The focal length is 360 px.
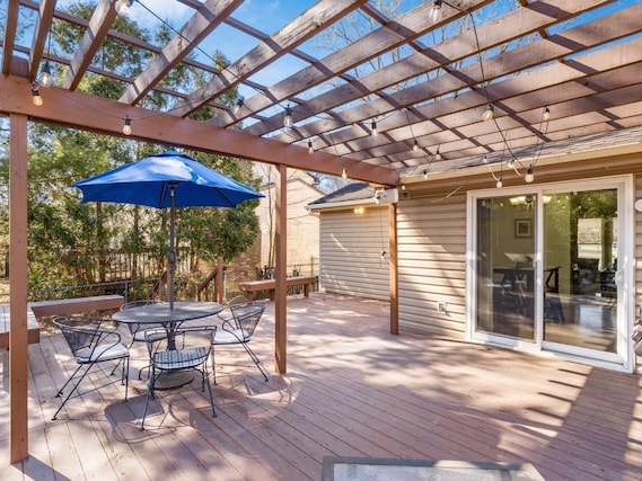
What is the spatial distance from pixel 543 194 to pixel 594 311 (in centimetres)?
152

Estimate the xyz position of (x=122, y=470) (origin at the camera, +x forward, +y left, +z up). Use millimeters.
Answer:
(2286, 1271, -1471)

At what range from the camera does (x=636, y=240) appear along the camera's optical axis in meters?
4.03

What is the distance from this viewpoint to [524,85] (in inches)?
112

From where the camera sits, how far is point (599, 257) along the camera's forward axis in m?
4.29

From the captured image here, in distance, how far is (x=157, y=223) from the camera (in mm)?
8254

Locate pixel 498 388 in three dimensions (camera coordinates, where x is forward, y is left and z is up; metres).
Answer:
(3.64, -1.77, -1.48)

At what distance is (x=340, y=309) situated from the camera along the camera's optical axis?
7.63m

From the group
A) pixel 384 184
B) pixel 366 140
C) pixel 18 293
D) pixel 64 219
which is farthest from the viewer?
pixel 64 219

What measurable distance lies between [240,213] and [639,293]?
7688 millimetres

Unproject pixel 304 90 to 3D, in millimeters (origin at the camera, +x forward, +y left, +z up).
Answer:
(2705, 129, 1125)

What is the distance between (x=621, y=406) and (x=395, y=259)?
121 inches

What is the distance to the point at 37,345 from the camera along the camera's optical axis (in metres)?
4.87

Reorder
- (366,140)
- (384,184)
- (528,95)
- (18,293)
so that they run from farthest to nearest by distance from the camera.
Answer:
1. (384,184)
2. (366,140)
3. (528,95)
4. (18,293)

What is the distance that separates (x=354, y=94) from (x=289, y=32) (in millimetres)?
874

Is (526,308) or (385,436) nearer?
(385,436)

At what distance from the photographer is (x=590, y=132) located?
3.78m

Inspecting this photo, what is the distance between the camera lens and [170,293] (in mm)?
3667

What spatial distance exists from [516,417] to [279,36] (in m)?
3.43

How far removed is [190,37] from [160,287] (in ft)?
21.7

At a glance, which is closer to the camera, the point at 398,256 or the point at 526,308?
the point at 526,308

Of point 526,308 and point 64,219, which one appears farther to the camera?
point 64,219

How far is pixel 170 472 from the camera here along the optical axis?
2280 millimetres
